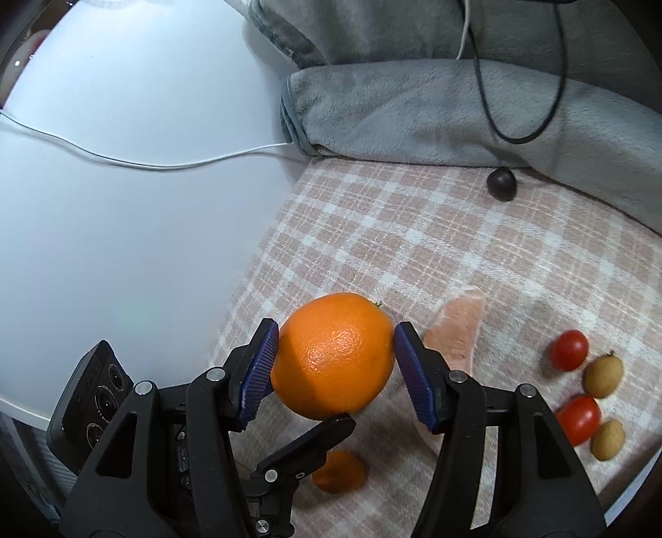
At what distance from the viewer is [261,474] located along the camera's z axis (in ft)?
0.270

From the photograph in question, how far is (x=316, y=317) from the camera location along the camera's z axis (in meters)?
0.122

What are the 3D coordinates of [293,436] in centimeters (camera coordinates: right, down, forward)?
(-3.4, 15.2, 18.1)

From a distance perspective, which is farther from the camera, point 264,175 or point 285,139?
point 264,175

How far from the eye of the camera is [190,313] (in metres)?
0.277

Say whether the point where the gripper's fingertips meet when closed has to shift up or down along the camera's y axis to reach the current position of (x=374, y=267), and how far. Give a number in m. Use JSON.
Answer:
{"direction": "up", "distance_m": 0.032}

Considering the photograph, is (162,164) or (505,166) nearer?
(505,166)

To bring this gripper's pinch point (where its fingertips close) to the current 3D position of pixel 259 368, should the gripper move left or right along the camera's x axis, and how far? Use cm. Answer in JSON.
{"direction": "left", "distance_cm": 2.8}

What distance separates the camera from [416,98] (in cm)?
17.0

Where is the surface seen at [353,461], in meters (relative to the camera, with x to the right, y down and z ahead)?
(0.015, 0.140, 0.137)

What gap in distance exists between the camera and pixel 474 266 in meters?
0.154

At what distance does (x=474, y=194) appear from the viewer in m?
0.169

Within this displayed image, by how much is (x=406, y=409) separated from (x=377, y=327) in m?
0.077

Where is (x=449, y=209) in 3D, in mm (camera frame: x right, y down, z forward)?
(89, -39, 177)

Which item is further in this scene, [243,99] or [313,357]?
[243,99]

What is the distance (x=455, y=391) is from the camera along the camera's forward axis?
0.066 meters

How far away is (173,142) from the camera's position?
20.3cm

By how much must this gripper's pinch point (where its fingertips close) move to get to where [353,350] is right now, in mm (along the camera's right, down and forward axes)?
(8, 3, -22)

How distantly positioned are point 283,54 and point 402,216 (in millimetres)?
232

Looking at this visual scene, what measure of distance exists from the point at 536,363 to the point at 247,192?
0.320m

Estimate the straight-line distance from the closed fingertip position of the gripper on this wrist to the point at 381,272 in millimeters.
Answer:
79

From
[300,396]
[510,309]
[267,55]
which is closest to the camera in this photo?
[300,396]

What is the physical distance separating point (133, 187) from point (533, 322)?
349 millimetres

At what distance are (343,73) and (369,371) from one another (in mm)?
257

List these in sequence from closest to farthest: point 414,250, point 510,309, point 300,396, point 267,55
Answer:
1. point 300,396
2. point 510,309
3. point 414,250
4. point 267,55

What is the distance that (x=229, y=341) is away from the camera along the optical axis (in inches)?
10.77

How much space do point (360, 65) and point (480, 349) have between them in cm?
26.3
